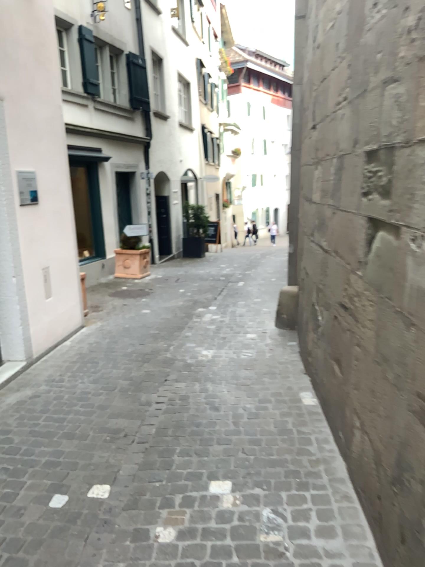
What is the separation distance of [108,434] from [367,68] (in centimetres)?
258

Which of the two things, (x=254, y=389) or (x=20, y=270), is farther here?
(x=20, y=270)

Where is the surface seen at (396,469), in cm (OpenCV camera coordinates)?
(66, 68, 169)

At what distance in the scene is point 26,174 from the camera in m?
4.19

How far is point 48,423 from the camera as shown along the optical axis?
324 centimetres

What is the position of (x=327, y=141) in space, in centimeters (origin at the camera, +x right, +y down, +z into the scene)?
(74, -86, 304)

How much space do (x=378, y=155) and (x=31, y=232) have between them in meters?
3.19

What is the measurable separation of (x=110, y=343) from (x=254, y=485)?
285cm

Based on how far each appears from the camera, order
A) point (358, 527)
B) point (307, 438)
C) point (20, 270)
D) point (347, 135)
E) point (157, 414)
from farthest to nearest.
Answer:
point (20, 270), point (157, 414), point (307, 438), point (347, 135), point (358, 527)

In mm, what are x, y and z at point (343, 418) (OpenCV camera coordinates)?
(731, 785, 2645)

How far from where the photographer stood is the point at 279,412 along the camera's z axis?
329 centimetres

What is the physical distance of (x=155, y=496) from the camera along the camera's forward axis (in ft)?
8.02

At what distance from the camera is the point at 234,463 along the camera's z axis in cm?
271

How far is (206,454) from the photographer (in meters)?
2.82

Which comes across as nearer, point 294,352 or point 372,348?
point 372,348

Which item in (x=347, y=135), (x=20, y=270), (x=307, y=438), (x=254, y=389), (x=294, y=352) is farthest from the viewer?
(x=294, y=352)

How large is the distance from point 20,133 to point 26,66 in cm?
61

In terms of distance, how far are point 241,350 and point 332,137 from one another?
2.43m

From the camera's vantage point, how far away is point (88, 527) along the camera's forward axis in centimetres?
221

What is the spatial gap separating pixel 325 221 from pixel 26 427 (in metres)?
2.42

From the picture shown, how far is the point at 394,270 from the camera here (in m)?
1.83

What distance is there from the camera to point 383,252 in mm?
1874

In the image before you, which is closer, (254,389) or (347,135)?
(347,135)
